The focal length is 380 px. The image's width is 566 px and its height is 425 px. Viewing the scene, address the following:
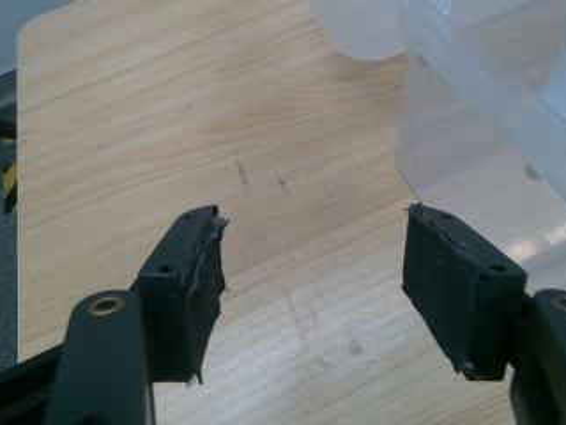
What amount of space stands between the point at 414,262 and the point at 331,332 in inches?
3.69

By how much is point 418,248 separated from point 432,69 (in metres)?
0.088

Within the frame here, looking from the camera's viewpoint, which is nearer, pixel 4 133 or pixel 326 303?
pixel 326 303

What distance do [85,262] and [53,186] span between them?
0.229 ft

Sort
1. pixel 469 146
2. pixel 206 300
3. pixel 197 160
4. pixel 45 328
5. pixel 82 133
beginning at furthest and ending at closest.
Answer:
1. pixel 82 133
2. pixel 197 160
3. pixel 45 328
4. pixel 469 146
5. pixel 206 300

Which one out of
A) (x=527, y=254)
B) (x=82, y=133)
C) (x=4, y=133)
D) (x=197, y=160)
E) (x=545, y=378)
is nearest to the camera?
(x=545, y=378)

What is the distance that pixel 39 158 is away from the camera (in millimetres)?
271

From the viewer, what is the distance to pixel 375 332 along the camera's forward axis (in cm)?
18.0

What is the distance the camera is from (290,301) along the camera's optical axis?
193mm

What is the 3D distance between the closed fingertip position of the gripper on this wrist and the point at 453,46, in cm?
7.7

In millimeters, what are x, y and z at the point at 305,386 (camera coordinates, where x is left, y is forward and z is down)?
(-10, 173, 79)

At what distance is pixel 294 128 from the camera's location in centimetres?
24.8

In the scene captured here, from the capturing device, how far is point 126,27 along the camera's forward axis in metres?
0.335

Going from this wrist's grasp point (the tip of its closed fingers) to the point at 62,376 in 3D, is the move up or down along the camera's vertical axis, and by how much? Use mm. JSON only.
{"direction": "down", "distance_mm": 16}

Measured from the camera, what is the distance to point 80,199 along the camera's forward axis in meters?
0.248

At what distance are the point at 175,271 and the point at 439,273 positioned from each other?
0.057m

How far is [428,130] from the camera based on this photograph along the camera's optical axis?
0.173m

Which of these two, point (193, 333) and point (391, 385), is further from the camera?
point (391, 385)

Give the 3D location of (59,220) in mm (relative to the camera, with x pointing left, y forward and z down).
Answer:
(144, 242, 5)

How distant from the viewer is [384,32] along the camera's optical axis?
254 millimetres

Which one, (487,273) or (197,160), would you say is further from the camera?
(197,160)

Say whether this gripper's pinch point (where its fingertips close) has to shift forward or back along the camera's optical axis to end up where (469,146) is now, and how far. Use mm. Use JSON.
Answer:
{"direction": "forward", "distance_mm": 36}

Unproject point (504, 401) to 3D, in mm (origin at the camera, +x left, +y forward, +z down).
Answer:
(-91, 159, 78)

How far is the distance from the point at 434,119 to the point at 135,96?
0.221 meters

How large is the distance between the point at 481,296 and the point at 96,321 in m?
0.069

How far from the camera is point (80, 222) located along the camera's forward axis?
23.9 centimetres

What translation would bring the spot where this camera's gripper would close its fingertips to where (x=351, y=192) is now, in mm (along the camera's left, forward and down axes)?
(-31, 106, -18)
